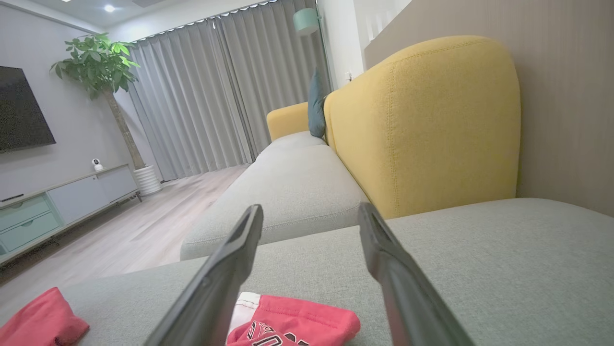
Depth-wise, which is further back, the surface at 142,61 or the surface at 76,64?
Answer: the surface at 142,61
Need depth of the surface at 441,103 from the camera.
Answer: approx. 46.1 cm
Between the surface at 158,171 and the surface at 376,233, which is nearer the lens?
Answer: the surface at 376,233
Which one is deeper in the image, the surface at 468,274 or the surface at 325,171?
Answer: the surface at 325,171
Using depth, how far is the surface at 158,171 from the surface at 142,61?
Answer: approx. 161.2 cm
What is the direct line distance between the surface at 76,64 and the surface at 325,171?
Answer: approx. 331.6 cm
